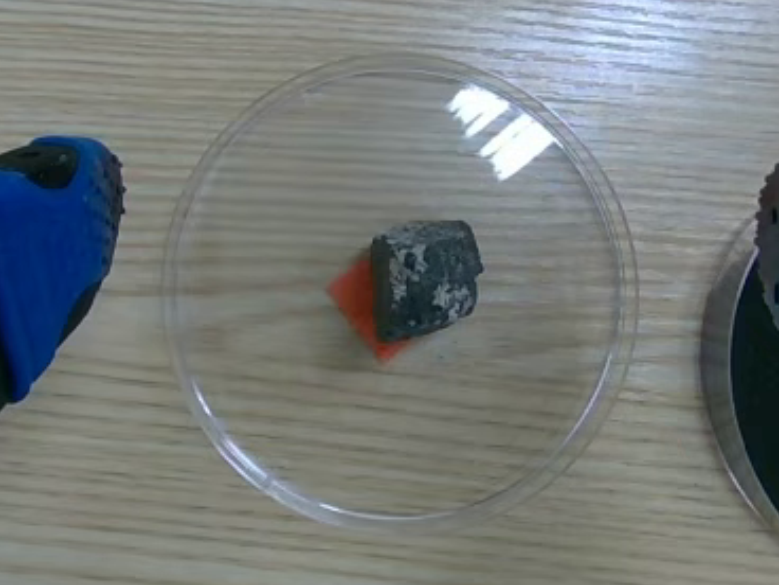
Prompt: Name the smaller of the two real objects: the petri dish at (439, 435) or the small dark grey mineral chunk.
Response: the small dark grey mineral chunk

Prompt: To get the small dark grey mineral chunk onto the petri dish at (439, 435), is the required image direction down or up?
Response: down

